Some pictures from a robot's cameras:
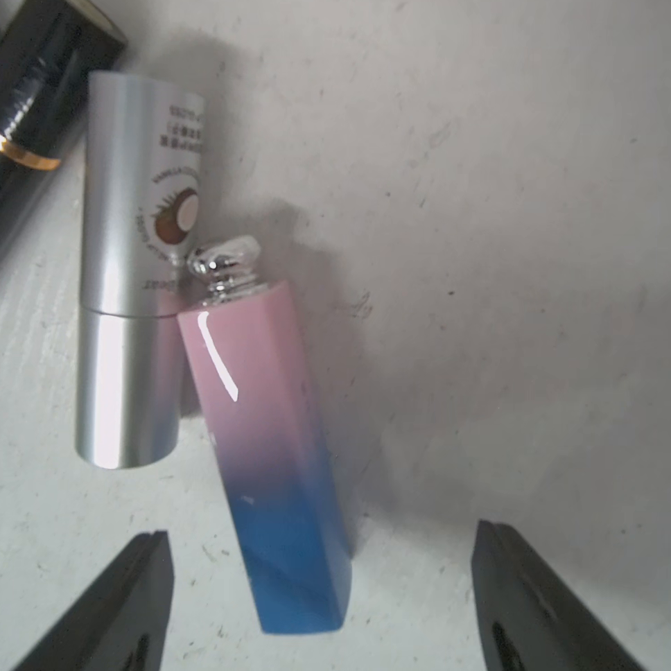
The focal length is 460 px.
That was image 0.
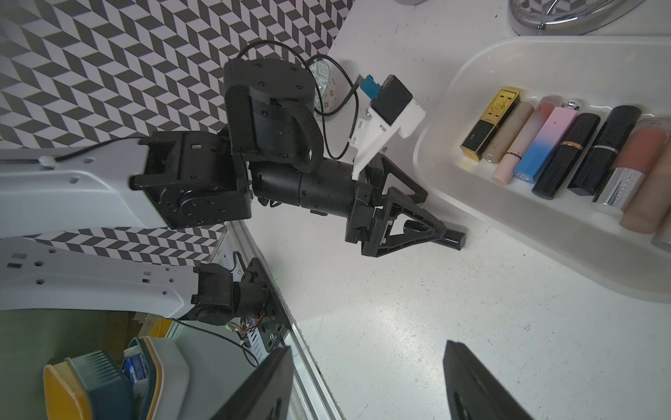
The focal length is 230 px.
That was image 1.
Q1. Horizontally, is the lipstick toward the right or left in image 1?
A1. right

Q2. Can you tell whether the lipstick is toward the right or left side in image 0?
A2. left

